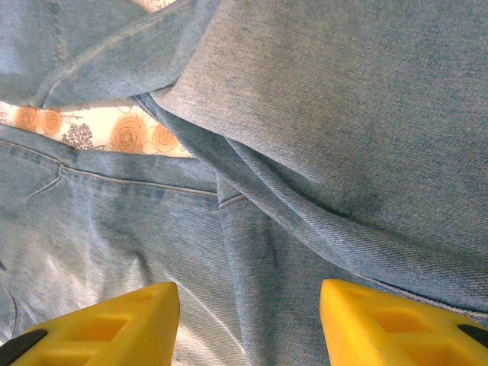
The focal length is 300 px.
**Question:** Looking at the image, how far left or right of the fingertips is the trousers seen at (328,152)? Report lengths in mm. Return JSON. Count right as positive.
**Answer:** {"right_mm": 44}

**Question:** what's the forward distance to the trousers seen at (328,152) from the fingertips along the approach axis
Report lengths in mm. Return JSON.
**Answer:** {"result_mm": 83}

